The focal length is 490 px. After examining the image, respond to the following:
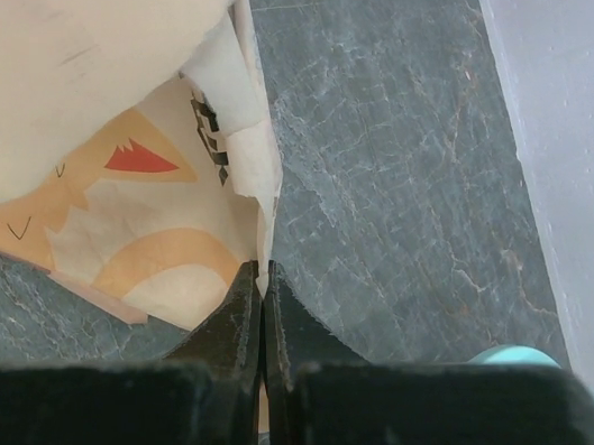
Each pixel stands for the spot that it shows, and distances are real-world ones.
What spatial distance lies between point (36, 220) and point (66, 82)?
0.103 meters

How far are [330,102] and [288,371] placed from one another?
1.012 ft

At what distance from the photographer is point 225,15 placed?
0.101 m

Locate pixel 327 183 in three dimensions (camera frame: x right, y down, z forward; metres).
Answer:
(0.021, -0.028, 0.350)

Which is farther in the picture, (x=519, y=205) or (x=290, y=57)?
(x=519, y=205)

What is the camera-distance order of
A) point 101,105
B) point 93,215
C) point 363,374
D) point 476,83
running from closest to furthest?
point 363,374 → point 101,105 → point 93,215 → point 476,83

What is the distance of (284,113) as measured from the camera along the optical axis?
1.097 feet

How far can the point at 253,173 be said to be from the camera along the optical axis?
0.117 metres

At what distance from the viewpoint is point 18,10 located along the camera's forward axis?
6.7 cm

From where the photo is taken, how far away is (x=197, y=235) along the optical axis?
0.525 ft

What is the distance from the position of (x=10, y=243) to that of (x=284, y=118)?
212 millimetres

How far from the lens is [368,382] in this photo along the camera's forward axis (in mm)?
34

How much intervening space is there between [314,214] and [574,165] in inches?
11.10

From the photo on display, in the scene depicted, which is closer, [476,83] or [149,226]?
[149,226]

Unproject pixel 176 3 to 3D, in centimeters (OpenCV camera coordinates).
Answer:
(-2.3, -4.1, 8.9)

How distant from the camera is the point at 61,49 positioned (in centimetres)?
7.1

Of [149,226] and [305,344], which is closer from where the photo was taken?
[305,344]

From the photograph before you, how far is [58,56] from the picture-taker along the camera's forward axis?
0.070 meters

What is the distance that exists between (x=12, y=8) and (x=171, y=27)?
28 millimetres

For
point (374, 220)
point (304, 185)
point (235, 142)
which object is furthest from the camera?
point (374, 220)

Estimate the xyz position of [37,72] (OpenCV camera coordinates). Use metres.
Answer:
(-0.038, -0.022, 0.068)

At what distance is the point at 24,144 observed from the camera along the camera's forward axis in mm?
65

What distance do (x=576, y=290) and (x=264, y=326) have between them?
1.608 ft
